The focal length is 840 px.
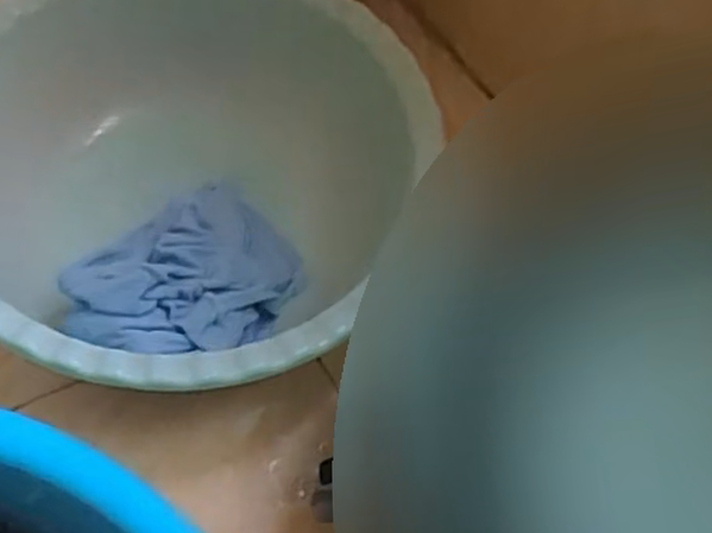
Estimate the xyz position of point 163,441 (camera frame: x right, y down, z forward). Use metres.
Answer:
(-0.142, 0.129, 0.604)

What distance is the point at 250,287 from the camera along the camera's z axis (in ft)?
1.956

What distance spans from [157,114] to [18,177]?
125 millimetres

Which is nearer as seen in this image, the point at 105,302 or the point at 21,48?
the point at 105,302

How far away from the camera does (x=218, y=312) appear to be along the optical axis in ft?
1.908

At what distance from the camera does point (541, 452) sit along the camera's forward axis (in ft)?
1.532

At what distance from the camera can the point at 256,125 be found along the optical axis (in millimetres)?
678

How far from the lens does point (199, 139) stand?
683mm

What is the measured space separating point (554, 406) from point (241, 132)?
0.344 m

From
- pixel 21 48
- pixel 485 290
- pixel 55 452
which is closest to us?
pixel 55 452

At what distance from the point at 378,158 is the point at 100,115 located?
9.11 inches

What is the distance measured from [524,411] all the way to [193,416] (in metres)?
0.255

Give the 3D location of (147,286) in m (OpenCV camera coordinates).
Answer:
(-0.143, 0.014, 0.559)

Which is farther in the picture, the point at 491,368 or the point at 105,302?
the point at 105,302

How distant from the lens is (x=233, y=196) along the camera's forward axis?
69.0cm

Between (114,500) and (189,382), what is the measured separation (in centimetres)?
10.1

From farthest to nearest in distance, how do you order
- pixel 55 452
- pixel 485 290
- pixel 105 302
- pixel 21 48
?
pixel 21 48 > pixel 105 302 > pixel 485 290 > pixel 55 452

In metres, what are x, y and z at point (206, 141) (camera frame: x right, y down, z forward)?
(-0.125, -0.104, 0.683)

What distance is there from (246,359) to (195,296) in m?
0.094

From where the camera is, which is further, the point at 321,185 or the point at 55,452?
the point at 321,185

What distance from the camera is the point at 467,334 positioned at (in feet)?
1.547

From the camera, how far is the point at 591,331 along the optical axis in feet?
1.522

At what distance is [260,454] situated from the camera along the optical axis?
60.5 centimetres
